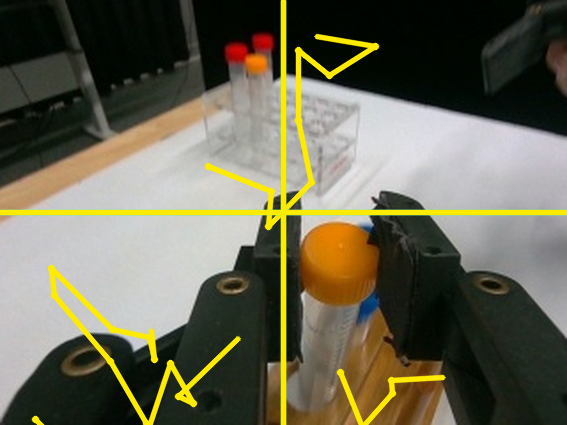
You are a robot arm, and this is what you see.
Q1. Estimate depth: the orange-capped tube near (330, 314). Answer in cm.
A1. Depth: 10.3 centimetres.

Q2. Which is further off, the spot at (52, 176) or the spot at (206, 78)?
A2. The spot at (206, 78) is more distant.

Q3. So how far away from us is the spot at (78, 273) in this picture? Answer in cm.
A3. 32.3 centimetres from the camera.

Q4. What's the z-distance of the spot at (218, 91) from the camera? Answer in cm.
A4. Somewhere near 43.5 centimetres.

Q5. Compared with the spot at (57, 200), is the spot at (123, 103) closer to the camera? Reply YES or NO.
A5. NO

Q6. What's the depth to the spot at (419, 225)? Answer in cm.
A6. 7.5 centimetres or so.

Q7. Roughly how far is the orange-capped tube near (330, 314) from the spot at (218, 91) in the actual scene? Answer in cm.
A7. Estimated: 37.9 centimetres.

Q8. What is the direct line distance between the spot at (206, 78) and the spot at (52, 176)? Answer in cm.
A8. About 124.4 centimetres apart.

